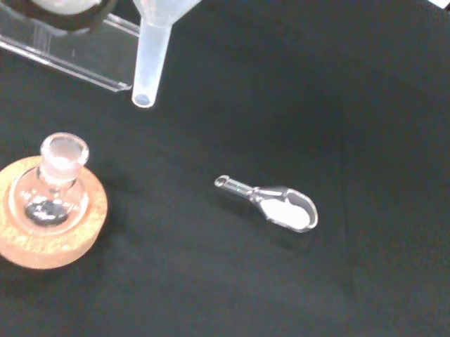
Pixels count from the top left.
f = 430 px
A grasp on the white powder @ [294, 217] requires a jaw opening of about 0.020 m.
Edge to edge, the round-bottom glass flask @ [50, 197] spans 0.046 m.
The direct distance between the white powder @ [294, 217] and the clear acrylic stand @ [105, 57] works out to 0.250 m.
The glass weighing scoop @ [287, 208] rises 0.022 m from the table.
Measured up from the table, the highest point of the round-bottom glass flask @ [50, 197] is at 0.090 m.
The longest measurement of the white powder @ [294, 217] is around 0.054 m.
